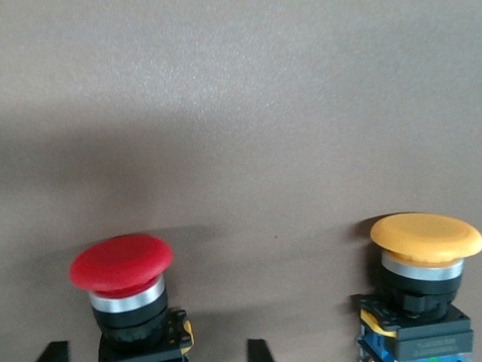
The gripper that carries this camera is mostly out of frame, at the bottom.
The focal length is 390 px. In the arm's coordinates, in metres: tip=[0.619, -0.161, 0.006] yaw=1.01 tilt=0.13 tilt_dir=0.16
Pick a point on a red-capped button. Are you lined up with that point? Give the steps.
Red-capped button: pixel (127, 323)
Spot straight below the gripper: (157, 354)
Offset right in the picture ≈ -0.010 m
Offset up in the picture ≈ 0.024 m
Picture right, in the arm's axes = (cos(yaw), sin(yaw)) = (cos(1.01), sin(1.01)) = (0.532, 0.847)
Picture up, in the arm's axes = (-sin(yaw), cos(yaw)) = (-0.847, 0.532)
Move = offset right × picture right + offset up × picture up = -0.010 × (0.532, 0.847) + 0.024 × (-0.847, 0.532) = (-0.026, 0.004) m
Goal = tip + move = (0.619, -0.161) + (-0.026, 0.004) = (0.593, -0.157) m
Length of the move = √((-0.026)² + 0.004²) = 0.026 m
Lined up (within 0.02 m)? 0.026 ≥ 0.02, so no
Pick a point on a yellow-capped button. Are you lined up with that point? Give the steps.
Yellow-capped button: pixel (420, 295)
Spot straight below the gripper: (157, 354)
Offset right in the picture ≈ 0.101 m
Offset up in the picture ≈ 0.029 m
Picture right, in the arm's axes = (cos(yaw), sin(yaw)) = (cos(1.01), sin(1.01)) = (0.532, 0.847)
Picture up, in the arm's axes = (-sin(yaw), cos(yaw)) = (-0.847, 0.532)
Move = offset right × picture right + offset up × picture up = 0.101 × (0.532, 0.847) + 0.029 × (-0.847, 0.532) = (0.029, 0.101) m
Goal = tip + move = (0.619, -0.161) + (0.029, 0.101) = (0.648, -0.060) m
Length of the move = √(0.029² + 0.101²) = 0.105 m
Lined up (within 0.02 m)? 0.105 ≥ 0.02, so no
